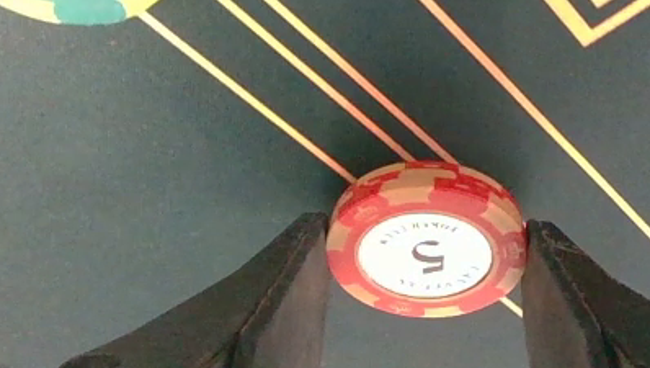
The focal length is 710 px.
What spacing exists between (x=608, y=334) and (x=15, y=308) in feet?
0.528

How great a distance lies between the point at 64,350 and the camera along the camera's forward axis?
209mm

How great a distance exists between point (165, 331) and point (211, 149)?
0.064 m

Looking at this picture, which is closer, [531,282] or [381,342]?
[531,282]

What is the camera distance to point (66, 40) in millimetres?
135

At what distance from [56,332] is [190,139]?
0.084 meters

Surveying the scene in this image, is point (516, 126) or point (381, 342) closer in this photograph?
point (516, 126)

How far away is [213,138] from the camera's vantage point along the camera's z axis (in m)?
0.148

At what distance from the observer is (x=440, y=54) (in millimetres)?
126

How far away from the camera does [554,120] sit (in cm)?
13.3

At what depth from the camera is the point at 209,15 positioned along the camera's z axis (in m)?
0.127

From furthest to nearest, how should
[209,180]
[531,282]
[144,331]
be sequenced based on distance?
[209,180]
[531,282]
[144,331]

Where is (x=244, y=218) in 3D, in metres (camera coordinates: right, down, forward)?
(-0.017, 0.007, 0.163)

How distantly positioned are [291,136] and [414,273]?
3.7 centimetres

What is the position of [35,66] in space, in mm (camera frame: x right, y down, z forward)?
(-53, -22, 140)

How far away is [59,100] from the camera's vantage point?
14.6 centimetres

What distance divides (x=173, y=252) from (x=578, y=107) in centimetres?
9.8

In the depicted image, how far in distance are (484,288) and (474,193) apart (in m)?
0.025

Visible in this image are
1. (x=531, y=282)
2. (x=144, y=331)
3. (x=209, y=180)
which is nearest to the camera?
(x=144, y=331)

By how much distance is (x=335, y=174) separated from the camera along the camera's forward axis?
15.0 cm

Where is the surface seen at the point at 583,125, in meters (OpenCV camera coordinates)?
(0.051, -0.011, 0.133)

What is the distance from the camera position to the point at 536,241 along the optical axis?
0.125 meters

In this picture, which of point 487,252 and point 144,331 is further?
point 487,252
